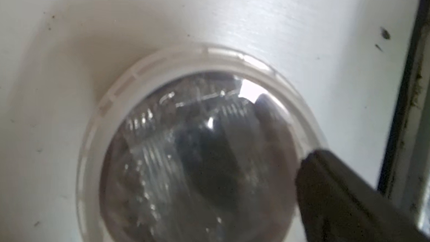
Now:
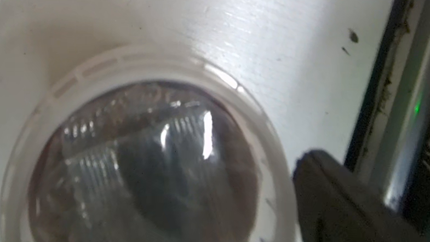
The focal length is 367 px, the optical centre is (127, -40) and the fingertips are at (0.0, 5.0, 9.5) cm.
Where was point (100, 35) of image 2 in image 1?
[147, 43]
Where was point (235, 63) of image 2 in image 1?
[278, 63]
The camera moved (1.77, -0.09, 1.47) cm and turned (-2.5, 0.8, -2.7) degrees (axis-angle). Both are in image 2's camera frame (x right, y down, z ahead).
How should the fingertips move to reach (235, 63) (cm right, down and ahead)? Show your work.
Same point in image 1: (278, 63)
Lens distortion: small
With the camera's turn undone = (278, 63) rotated by (2.5, -0.8, 2.7) degrees = (266, 52)
Parallax in x = 266 − 235 = 31 px
Pixels from centre = 266 − 127 = 139 px
Depth = (focal length × move right − pixels from centre × move ahead) / parallax = (367 × 1.77 − 139 × 1.47) / 31 = (649.59 − 204.33) / 31 = 445.26 / 31 = 14.4 cm
Right of the camera ≈ 4.2 cm
Down from the camera ≈ 3.8 cm
From the fingertips = (right, down, depth) − fingertips = (4.2, 3.8, 14.4) − (0.0, 5.0, 9.5) = (4.2, -1.2, 4.9) cm
Between the fingers? no
